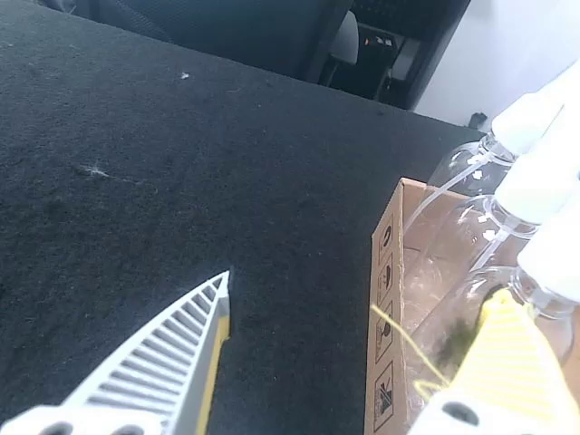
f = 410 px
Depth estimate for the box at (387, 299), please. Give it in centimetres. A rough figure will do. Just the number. 21
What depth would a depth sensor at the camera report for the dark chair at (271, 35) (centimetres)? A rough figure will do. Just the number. 66
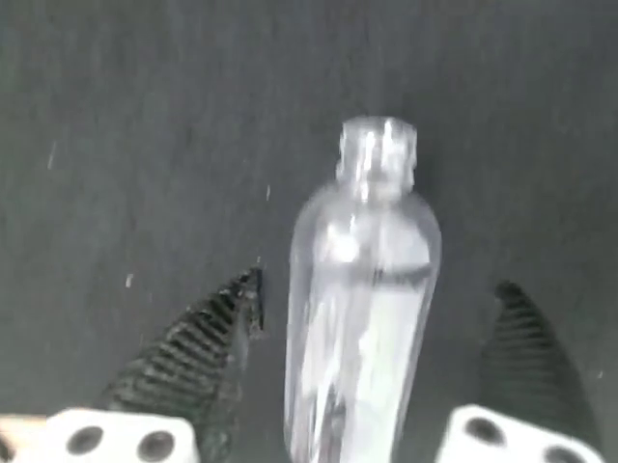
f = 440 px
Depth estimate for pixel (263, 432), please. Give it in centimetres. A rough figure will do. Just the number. 19
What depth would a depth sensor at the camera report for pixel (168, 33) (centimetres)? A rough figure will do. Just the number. 12
